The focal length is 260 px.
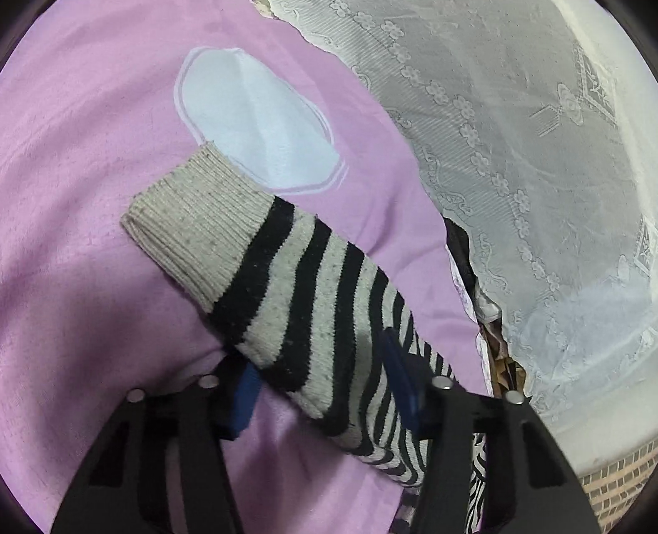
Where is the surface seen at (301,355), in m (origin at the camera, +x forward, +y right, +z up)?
(0.097, -0.011, -0.035)

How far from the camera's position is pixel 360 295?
144 millimetres

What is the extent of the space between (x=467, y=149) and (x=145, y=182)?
545 mm

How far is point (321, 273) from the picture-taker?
5.16 inches

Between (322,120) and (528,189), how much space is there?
1.543 feet

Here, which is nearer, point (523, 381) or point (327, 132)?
point (327, 132)

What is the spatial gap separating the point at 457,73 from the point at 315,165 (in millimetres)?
443

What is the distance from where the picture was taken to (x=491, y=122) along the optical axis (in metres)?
0.382

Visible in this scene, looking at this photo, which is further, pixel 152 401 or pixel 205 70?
pixel 205 70

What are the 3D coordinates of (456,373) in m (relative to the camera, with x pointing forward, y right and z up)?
(0.332, 0.194, -0.161)

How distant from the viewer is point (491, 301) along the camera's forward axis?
1.783 ft

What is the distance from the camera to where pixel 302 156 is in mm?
180

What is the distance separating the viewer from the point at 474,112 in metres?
0.387

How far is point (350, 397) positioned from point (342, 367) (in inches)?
0.59

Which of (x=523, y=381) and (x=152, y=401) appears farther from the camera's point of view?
(x=523, y=381)

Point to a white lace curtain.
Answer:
(516,142)

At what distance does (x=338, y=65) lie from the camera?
1.172 feet

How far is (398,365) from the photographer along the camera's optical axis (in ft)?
0.297
